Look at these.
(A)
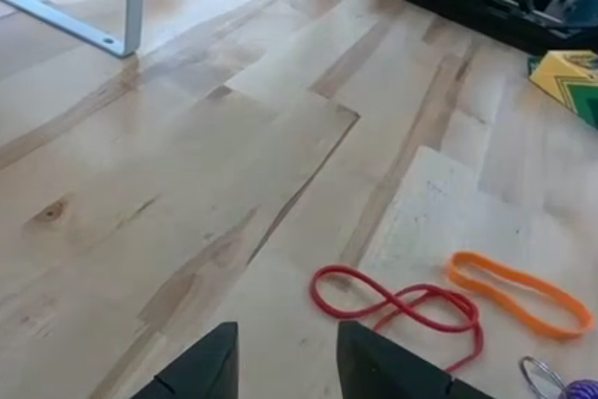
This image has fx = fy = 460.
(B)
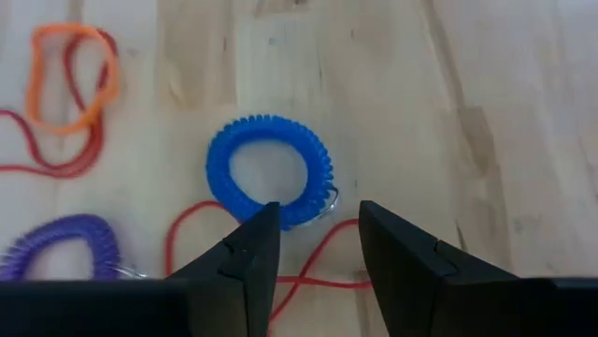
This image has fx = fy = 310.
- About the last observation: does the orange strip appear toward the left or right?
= left
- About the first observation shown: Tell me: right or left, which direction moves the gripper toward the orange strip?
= right
